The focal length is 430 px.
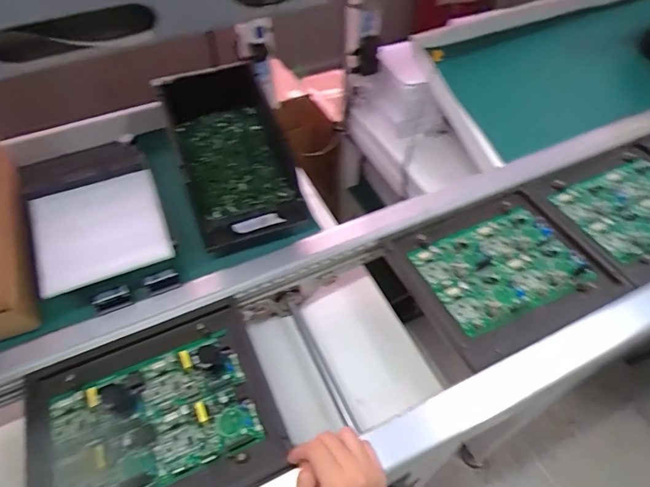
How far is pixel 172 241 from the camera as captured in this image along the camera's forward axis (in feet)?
1.98

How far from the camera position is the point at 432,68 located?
85.6cm

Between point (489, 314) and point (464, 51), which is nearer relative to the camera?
point (489, 314)

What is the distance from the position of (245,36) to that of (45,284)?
19.60 inches

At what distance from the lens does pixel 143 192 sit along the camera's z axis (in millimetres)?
612

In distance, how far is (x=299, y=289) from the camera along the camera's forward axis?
2.193 feet

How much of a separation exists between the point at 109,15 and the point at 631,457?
147.7 cm

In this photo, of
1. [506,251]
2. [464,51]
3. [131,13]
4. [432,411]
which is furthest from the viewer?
[464,51]

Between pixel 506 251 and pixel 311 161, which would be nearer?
pixel 506 251

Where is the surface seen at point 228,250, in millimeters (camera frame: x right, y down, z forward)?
(-139, 10, 626)

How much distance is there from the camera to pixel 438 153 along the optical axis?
38.49 inches

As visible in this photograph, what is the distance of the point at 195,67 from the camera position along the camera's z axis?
0.63 metres

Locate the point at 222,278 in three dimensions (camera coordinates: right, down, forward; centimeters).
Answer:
(-14.4, 4.9, 61.0)

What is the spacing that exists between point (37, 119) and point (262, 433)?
52.9cm

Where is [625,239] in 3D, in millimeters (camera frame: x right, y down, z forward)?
(450, -6, 652)

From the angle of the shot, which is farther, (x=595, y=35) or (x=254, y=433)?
(x=595, y=35)

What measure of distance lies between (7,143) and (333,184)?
744 millimetres

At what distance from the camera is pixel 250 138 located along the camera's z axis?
2.227 feet

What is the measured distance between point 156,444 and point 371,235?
391 millimetres

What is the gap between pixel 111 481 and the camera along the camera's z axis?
45.6 cm

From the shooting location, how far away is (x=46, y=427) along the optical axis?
507 mm

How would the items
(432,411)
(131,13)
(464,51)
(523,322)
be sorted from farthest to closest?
(464,51) > (523,322) > (432,411) > (131,13)

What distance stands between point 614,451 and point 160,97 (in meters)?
1.37
